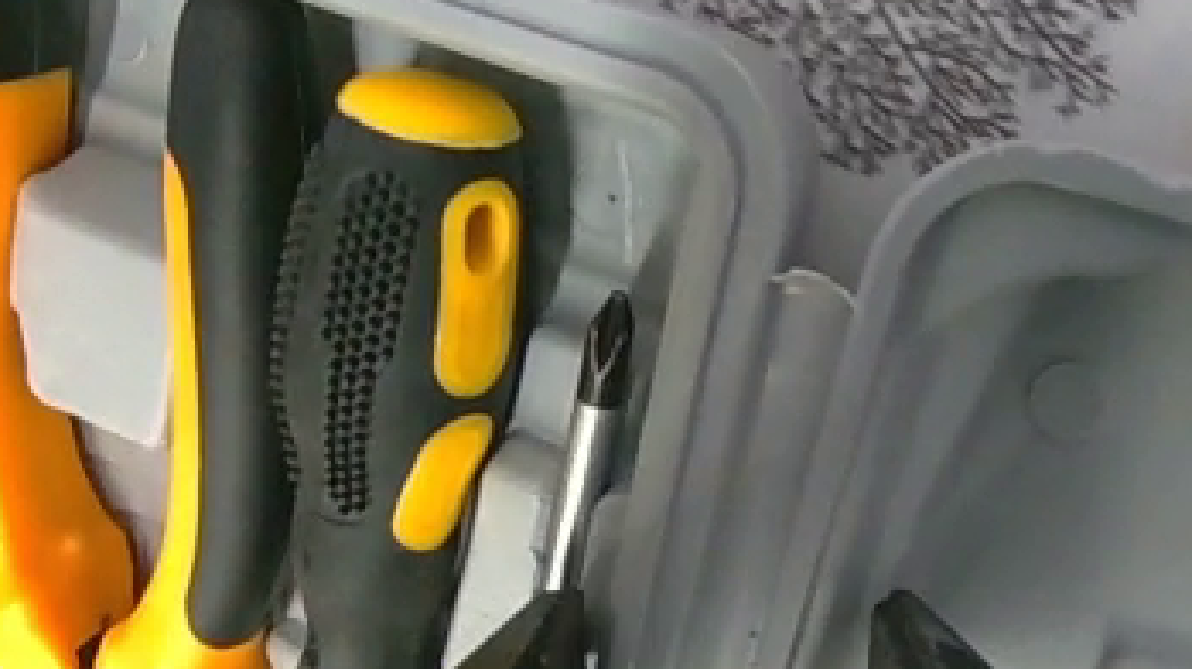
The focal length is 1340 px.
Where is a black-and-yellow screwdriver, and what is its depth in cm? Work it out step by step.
Pixel: (397, 390)
Edges: (280, 395), (504, 423)
Apparent size = √((504 − 280)² + (423 − 395)²) = 226 px
Real size ≈ 2.4 cm
Depth = focal length × real size ÷ apparent size = 1340 × 2.4 ÷ 226 = 14.2 cm
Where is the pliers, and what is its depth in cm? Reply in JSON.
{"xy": [39, 517], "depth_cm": 17.2}
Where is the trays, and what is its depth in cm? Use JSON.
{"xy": [756, 612], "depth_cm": 14.6}
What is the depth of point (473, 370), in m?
0.138
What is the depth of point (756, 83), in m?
0.121
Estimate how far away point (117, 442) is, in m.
0.174
